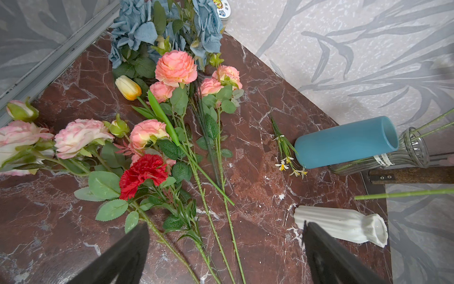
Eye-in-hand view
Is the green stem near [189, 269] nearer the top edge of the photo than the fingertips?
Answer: No
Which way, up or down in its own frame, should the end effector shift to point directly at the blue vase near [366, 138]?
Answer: Down
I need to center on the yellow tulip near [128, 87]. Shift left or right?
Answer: Left
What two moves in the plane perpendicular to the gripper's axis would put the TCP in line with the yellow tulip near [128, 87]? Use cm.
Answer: Left: 18.0 centimetres / up: 3.9 centimetres
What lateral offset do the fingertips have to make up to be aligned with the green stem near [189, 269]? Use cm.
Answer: Left: 6.7 centimetres
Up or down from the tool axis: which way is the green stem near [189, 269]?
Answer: Down
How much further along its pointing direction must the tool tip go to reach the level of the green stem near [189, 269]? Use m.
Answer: 0.100 metres
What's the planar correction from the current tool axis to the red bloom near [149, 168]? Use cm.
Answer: Left: 11.1 centimetres / down: 4.8 centimetres
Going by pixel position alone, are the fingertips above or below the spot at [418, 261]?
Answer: Above
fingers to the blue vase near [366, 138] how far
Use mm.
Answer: 395 millimetres
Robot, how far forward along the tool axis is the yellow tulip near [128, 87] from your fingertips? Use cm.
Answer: 24.2 centimetres
